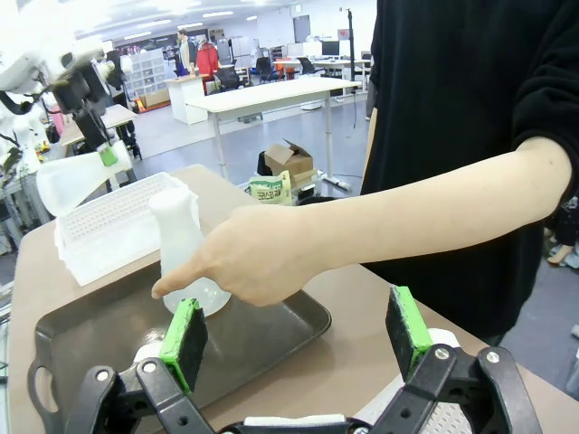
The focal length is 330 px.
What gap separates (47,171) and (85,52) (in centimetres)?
20.4

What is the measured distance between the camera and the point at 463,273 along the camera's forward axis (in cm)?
42.2

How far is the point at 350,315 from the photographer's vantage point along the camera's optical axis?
423mm

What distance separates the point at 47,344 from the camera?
0.383 metres

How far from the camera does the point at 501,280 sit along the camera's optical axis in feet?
1.291

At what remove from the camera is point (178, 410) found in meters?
0.073

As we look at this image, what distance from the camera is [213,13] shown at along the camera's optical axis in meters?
5.343

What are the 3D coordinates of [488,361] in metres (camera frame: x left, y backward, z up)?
(-0.059, -0.079, -0.041)

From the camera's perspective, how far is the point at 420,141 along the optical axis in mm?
401

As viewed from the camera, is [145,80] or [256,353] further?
[145,80]

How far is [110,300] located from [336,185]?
232.7 cm

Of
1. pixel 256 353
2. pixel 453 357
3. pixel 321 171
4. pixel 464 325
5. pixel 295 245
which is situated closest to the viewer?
pixel 453 357

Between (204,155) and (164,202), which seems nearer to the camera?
(164,202)

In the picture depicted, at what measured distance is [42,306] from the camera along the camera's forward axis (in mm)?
467

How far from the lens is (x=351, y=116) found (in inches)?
179.60

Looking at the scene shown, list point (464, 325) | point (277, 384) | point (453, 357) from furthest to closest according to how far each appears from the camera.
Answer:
point (464, 325)
point (277, 384)
point (453, 357)

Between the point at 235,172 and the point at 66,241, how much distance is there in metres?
2.711

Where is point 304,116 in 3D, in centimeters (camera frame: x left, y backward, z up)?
(-21.5, -485.5, 167.3)

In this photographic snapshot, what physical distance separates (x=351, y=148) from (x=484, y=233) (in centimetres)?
331.9

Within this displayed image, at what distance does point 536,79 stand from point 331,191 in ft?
7.803

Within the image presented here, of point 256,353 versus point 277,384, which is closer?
point 277,384

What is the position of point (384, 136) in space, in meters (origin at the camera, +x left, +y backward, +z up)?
(-0.139, -0.458, 0.130)

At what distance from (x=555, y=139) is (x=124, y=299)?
61.1 centimetres
